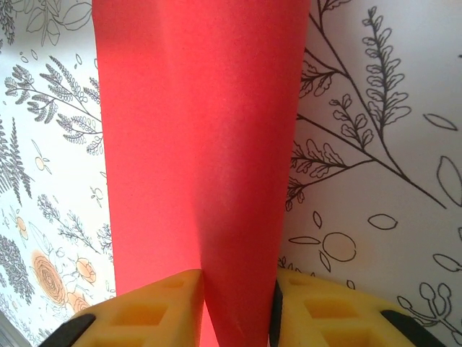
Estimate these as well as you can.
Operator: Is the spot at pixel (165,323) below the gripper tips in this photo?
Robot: yes
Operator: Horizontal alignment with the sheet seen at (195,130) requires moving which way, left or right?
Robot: left
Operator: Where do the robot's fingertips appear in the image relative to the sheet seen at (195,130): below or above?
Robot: below
